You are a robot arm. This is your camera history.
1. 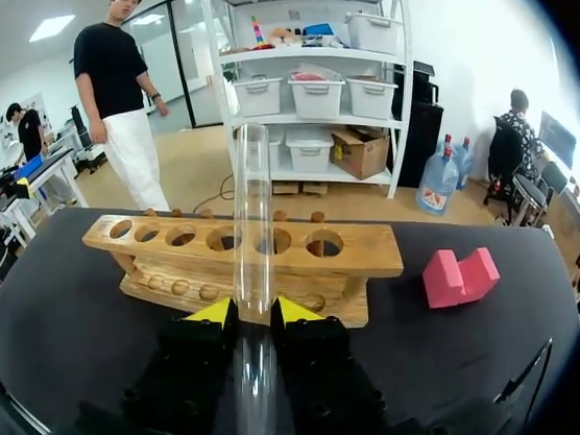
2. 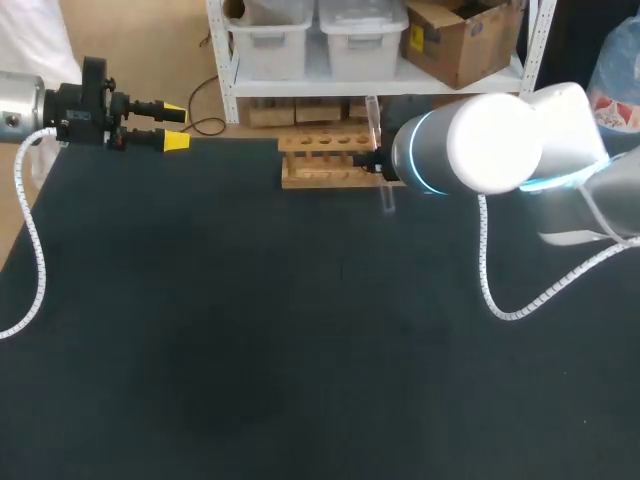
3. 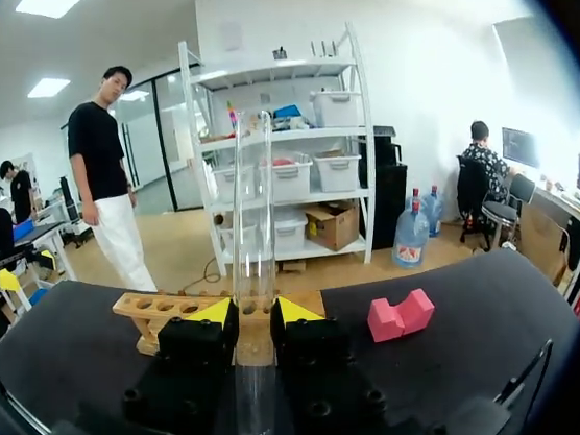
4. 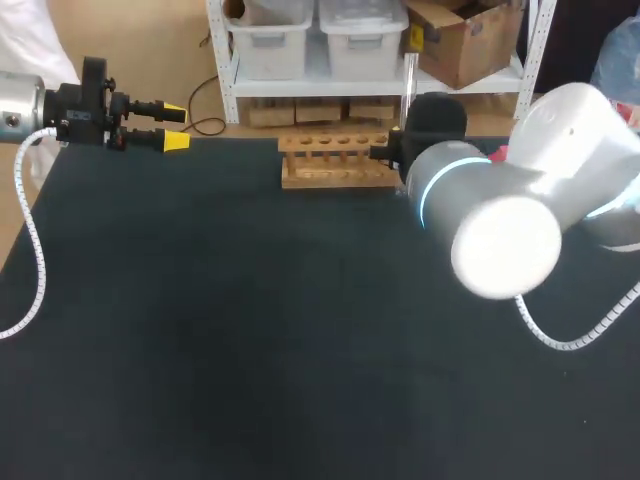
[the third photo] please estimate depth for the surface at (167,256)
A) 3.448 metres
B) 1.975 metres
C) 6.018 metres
B
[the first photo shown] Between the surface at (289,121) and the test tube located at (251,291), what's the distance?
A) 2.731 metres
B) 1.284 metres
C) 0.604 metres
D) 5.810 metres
B
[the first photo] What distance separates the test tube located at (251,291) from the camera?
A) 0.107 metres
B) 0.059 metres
A
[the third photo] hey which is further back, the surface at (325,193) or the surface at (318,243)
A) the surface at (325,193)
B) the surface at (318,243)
B
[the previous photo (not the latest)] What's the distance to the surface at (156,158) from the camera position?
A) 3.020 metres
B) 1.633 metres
A
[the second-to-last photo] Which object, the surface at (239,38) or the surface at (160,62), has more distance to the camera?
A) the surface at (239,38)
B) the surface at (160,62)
B
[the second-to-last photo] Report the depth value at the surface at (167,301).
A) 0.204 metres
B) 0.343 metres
A
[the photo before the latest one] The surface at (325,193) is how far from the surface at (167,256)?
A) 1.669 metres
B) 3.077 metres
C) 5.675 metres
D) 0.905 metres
A
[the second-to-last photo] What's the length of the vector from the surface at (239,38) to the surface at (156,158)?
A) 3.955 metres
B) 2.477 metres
B
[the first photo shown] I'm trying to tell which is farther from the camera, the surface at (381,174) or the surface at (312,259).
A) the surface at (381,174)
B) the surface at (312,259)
A
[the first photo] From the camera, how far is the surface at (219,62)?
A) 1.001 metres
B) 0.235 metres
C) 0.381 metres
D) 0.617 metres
A
